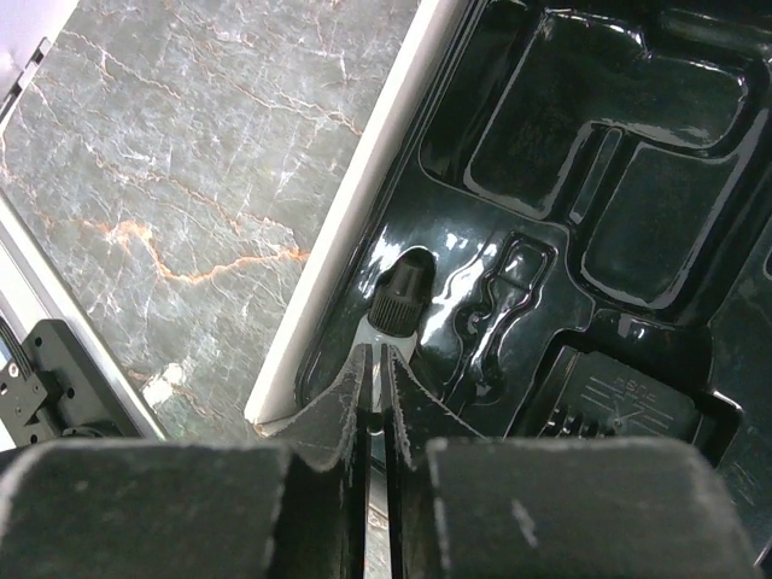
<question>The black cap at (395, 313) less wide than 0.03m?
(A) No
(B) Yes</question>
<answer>(B)</answer>
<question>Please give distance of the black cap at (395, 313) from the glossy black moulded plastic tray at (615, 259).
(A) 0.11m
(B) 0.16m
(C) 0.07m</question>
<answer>(C)</answer>
